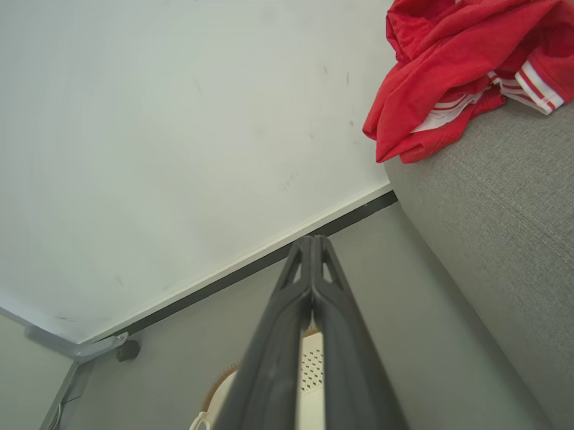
Q1. how far away is the point at (161, 294) from the clothing at (467, 66)
A: 0.928 m
B: 0.557 m
A1. A

Q2. Is the clothing at (467, 66) nearer than 0.18 m to the camera or not?
A: No
B: Yes
A2. A

Q3. Which one is less deep in the scene, the point at (161, 294) or the point at (509, 197)?
A: the point at (161, 294)
B: the point at (509, 197)
A3. B

Q4. What's the range from the camera to the point at (161, 291)?
A: 0.904 m
B: 0.619 m
A4. A

